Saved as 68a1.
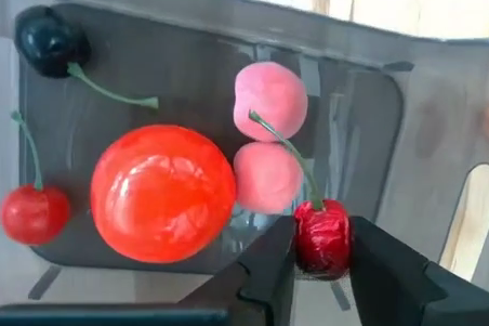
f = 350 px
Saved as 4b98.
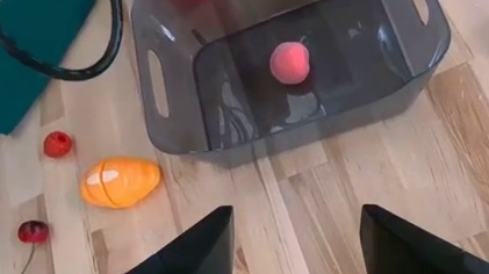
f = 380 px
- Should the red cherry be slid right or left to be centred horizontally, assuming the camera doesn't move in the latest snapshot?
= right
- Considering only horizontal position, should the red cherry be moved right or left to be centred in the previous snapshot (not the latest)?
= left
